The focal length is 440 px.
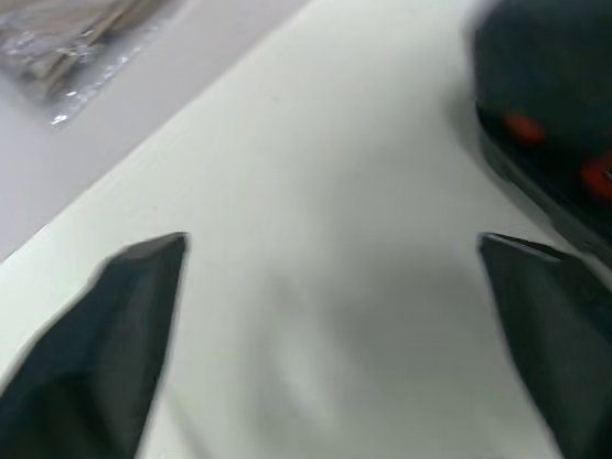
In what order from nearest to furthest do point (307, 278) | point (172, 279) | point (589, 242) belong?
point (172, 279) → point (589, 242) → point (307, 278)

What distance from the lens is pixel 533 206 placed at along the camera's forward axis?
15.5 cm

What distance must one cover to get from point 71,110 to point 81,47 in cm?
4.3

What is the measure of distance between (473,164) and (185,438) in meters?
0.150

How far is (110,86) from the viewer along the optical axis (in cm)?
29.9

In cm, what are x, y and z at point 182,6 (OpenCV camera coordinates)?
(-9.2, -16.5, 31.3)

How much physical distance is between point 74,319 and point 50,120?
0.292 meters

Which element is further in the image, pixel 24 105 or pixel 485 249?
pixel 24 105

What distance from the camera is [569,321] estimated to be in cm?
7.1

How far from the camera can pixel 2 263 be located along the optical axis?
242 millimetres

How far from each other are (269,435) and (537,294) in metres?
0.108

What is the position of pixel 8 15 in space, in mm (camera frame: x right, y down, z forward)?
(-237, -170, 333)

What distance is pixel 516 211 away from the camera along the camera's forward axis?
0.511ft

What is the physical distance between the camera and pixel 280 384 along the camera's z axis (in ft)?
0.516

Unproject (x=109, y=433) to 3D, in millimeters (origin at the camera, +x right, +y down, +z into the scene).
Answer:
(-30, 32, 66)

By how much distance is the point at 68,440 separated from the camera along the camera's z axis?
0.061m

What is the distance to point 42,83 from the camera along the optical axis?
293 mm

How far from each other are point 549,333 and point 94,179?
9.80 inches

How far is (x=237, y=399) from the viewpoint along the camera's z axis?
0.522ft

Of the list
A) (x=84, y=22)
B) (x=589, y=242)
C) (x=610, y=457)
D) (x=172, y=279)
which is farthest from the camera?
(x=84, y=22)

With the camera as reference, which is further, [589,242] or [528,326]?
[589,242]

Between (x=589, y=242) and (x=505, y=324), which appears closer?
(x=505, y=324)
